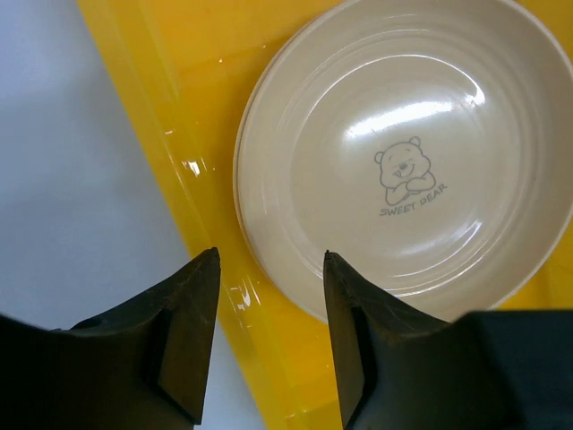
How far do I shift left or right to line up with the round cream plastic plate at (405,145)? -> For the round cream plastic plate at (405,145): 7.8 cm to the right.
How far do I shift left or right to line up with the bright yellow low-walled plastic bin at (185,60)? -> For the bright yellow low-walled plastic bin at (185,60): 5.0 cm to the left.
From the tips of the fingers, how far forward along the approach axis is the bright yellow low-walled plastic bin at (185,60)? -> I'd say 11.0 cm.
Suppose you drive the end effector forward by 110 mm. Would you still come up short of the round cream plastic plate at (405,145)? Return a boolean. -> False
